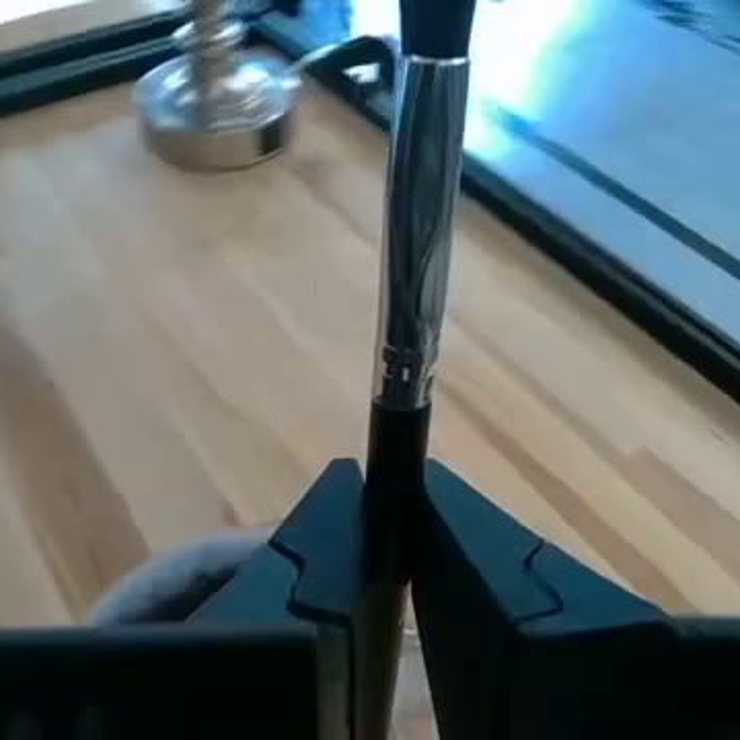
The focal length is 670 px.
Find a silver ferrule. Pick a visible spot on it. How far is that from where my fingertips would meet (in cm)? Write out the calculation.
Where the fingertips would meet: at (394, 486), depth: about 10.9 cm
Silver ferrule: at (414, 249), depth: about 8.1 cm
Ahead = object depth - fingertip depth = 8.1 - 10.9 = -2.8 cm
Right of the fingertips: about 0.0 cm
Down from the fingertips: about -3.3 cm
Straight-line distance = sqrt(ahead^2 + right^2 + down^2) = sqrt((-2.8)^2 + 0.0^2 + (-3.3)^2) = 4.3 cm
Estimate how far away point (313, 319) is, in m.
0.422
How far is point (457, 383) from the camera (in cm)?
39.2
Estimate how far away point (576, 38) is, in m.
2.753
